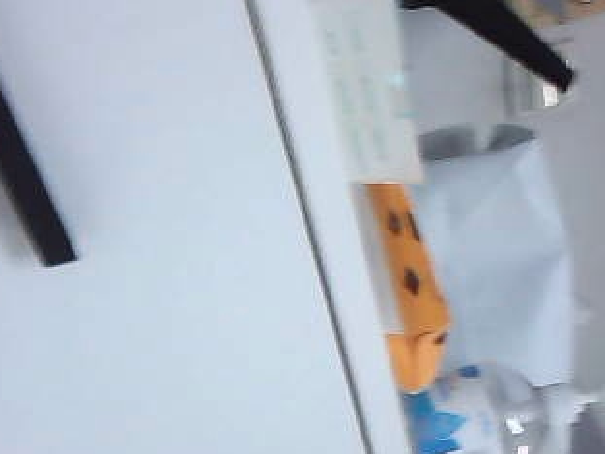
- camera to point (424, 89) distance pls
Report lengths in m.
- 1.071 m.
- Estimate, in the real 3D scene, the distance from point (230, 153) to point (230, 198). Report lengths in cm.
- 1.9 cm.
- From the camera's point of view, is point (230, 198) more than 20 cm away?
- Yes.
